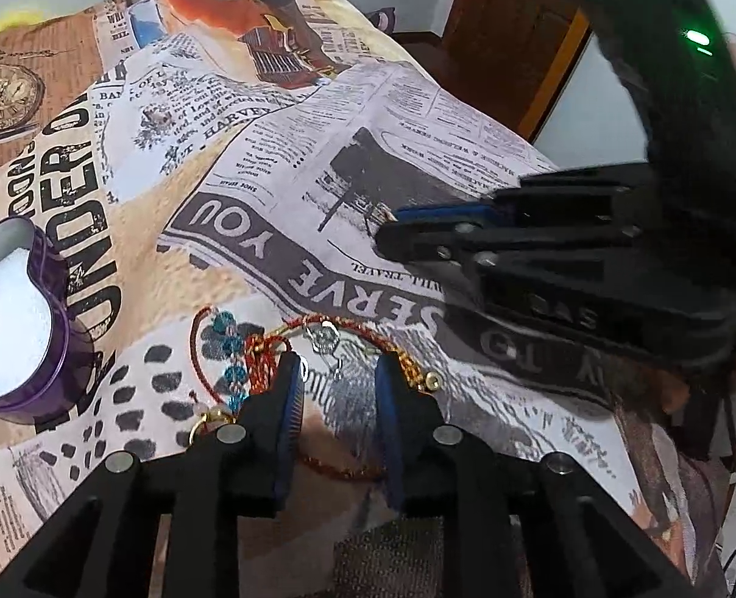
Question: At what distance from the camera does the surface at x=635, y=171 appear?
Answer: 12.5 cm

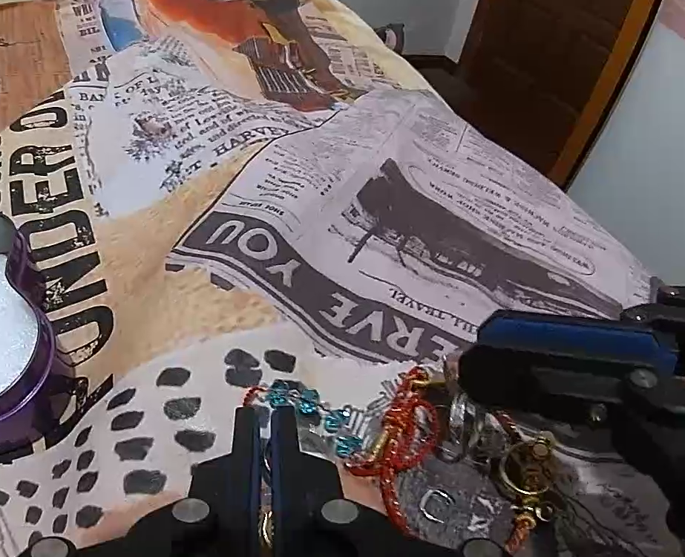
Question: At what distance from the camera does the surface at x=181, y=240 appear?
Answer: 18.4 cm

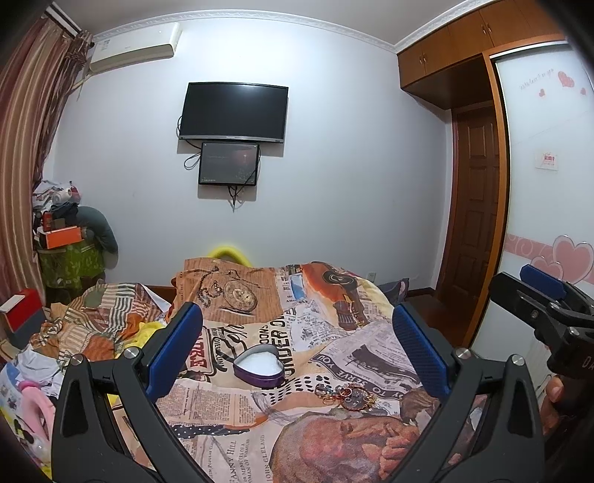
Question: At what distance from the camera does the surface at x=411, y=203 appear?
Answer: 189.7 cm

